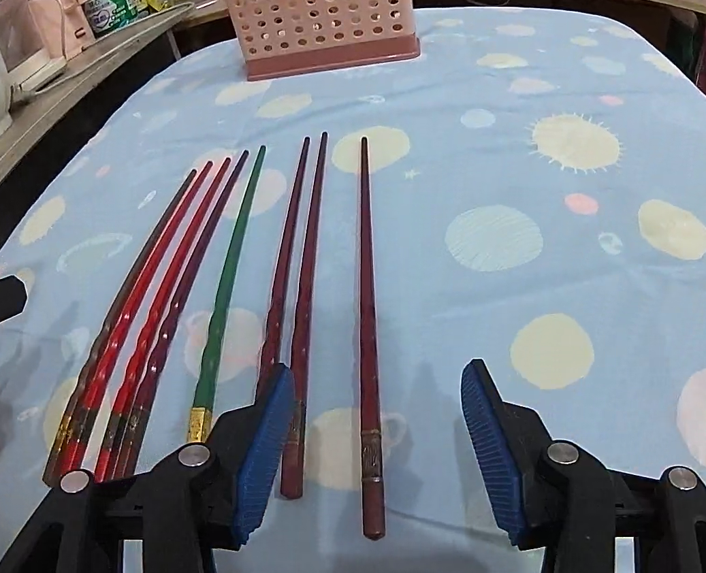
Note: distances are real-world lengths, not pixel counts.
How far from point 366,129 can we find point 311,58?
0.515 ft

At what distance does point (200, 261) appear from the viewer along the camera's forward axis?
23.1 cm

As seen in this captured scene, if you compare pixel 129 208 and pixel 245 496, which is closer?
pixel 245 496

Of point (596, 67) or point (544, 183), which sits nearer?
point (544, 183)

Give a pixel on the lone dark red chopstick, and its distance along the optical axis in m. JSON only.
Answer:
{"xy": [368, 330], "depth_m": 0.181}

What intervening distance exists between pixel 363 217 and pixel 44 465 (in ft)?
0.74

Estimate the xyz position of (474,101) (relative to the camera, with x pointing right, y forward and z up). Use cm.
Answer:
(9.1, 28.8, 14.0)

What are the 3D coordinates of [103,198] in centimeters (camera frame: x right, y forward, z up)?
(-21.6, 31.1, 7.3)

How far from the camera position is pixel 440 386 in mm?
159

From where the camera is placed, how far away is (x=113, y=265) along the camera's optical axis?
0.25 m

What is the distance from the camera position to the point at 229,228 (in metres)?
0.25

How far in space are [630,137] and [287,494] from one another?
0.963 ft

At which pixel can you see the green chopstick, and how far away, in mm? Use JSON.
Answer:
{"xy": [234, 262], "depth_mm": 224}

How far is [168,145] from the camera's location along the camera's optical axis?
342 millimetres

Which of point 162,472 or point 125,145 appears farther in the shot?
point 125,145

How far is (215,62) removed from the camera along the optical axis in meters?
0.49

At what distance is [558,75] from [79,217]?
1.408 feet

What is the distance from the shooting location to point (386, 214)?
0.741 feet

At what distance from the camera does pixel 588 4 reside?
569 mm
